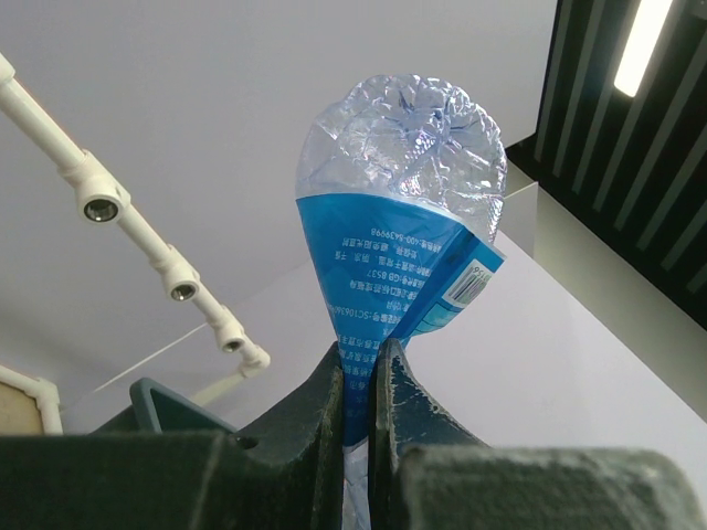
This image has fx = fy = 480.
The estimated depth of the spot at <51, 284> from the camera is 788 mm.
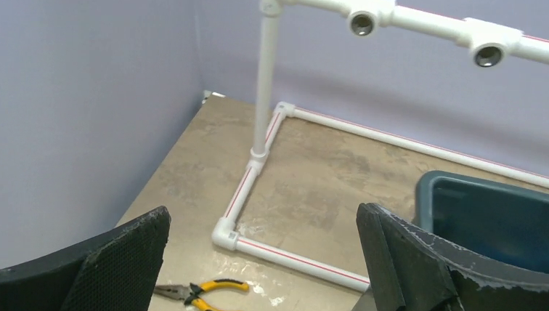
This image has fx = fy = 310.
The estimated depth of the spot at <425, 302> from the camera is 82 mm.
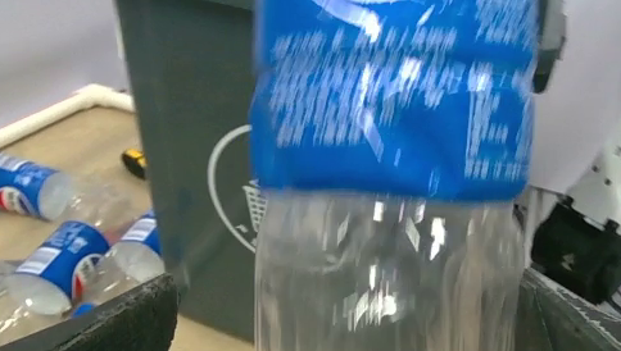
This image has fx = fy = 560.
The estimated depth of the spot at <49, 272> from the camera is 533 mm.
